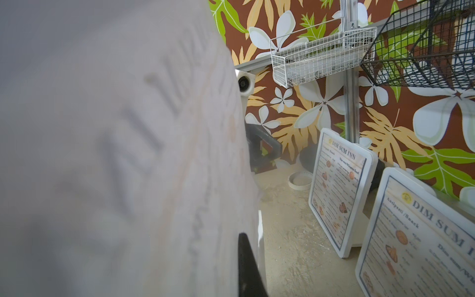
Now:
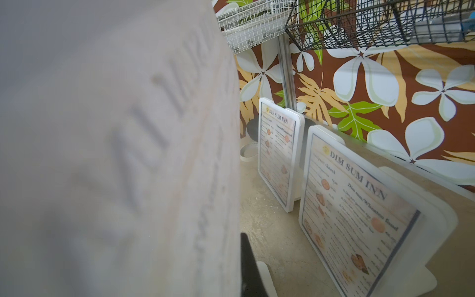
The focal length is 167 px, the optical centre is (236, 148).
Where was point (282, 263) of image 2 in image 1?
out of view
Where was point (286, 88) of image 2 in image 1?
[349, 121]
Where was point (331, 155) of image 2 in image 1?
[415, 205]
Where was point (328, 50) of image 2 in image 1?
[410, 87]
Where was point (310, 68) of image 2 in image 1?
[382, 103]
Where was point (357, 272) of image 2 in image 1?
out of view
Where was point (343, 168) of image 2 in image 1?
[431, 223]
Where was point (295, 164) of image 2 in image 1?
[358, 205]
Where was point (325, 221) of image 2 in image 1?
[396, 282]
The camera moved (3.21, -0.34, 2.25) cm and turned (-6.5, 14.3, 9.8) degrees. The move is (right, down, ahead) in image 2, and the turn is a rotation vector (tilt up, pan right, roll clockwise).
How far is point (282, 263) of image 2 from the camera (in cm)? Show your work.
Match in image 1: out of view, so can't triangulate
Estimated depth ≈ 31.8 cm
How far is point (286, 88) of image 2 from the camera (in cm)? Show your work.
Match in image 1: (349, 121)
Lens distortion: small, but non-square pixels can throw off triangulation
Estimated depth ≈ 75.3 cm
